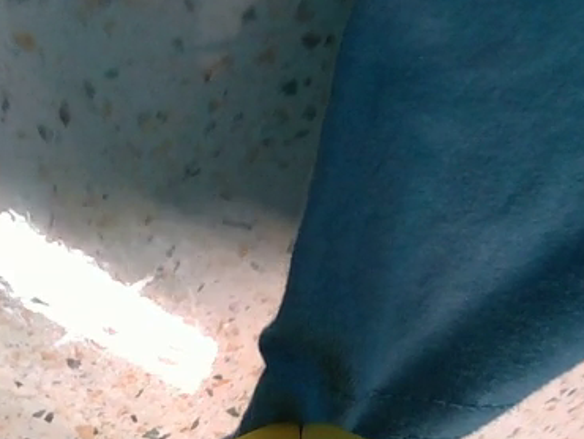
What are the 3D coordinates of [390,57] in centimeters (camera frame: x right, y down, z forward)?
(1.6, -2.7, 10.2)

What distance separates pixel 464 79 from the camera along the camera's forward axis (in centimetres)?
10.4

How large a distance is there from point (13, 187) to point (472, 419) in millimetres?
94

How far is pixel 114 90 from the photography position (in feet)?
0.308

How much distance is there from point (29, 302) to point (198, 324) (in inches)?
1.25

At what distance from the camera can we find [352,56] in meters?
0.102

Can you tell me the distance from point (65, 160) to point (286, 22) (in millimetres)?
41

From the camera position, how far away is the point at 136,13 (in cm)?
9.0

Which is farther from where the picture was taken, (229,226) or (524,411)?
(524,411)

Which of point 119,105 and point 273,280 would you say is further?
point 273,280

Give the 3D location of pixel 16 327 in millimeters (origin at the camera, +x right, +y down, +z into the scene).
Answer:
(-49, 19, 108)

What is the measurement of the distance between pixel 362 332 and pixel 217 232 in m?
0.032

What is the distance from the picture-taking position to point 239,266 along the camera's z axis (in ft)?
0.387

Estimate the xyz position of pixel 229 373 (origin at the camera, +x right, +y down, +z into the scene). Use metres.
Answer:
(-0.013, 0.033, 0.130)

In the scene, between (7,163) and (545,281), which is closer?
(7,163)

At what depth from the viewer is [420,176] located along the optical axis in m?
0.108

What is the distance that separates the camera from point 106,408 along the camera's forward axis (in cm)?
12.4

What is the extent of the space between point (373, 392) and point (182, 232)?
0.046 metres

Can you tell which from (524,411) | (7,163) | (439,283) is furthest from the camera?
(524,411)

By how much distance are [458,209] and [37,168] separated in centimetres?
7.2

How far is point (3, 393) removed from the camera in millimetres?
114

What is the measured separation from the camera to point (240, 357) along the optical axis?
0.130 meters

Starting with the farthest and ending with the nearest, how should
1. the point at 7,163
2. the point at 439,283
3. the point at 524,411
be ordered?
the point at 524,411 > the point at 439,283 > the point at 7,163
